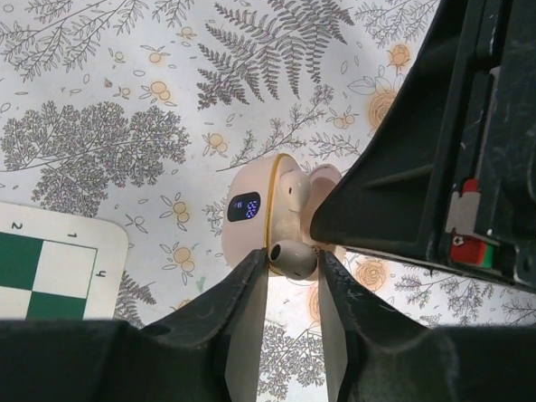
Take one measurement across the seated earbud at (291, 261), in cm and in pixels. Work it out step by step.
Actual size ≈ 1.4 cm
Endpoints: (286, 276), (299, 242)
Size in the image = √((299 - 286)² + (276 - 242)²) = 36 px
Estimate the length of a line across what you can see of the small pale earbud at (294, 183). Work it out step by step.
Actual size ≈ 1.6 cm
Endpoints: (289, 172), (305, 205)
Size in the image = √((305 - 289)² + (205 - 172)²) = 37 px
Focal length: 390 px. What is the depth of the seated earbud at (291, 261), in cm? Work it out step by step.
Distance = focal length × actual size / size in the image = 390 × 1.4 / 36 = 15.2 cm
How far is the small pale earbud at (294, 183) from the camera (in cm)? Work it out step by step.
Distance = focal length × actual size / size in the image = 390 × 1.6 / 37 = 16.9 cm
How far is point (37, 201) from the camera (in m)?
0.282
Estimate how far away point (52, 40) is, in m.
0.290
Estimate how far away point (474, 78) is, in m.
0.096
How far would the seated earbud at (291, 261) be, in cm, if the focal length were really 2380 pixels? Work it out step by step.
Distance = focal length × actual size / size in the image = 2380 × 1.4 / 36 = 92.6 cm
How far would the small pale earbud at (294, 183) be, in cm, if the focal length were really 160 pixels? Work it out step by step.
Distance = focal length × actual size / size in the image = 160 × 1.6 / 37 = 6.9 cm
